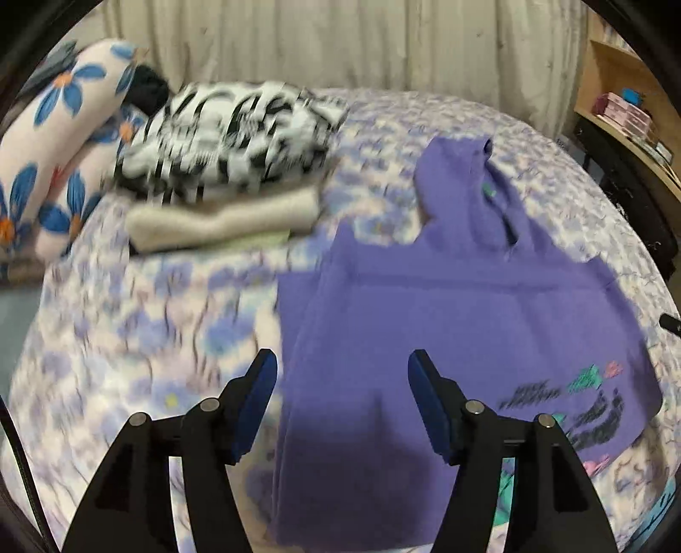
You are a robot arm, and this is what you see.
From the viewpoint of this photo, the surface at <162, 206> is 0.250 metres away.
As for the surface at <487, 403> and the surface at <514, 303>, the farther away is the surface at <514, 303>.
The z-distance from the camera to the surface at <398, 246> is 0.284 metres.
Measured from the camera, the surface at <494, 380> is 0.190 metres away.
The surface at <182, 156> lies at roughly 0.221 metres from the camera.
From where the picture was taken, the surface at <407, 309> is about 0.229 metres away.
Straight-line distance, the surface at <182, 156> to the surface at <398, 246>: 0.263 metres.
